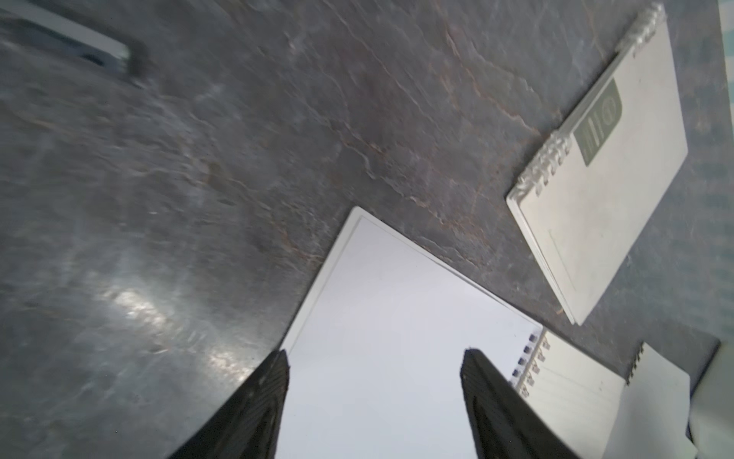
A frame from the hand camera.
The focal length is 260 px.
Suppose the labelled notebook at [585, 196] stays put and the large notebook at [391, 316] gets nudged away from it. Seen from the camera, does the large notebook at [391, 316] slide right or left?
left
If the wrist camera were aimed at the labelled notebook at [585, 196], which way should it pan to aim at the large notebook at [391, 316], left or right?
left
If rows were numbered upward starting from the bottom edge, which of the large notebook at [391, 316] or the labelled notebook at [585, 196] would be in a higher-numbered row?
the labelled notebook
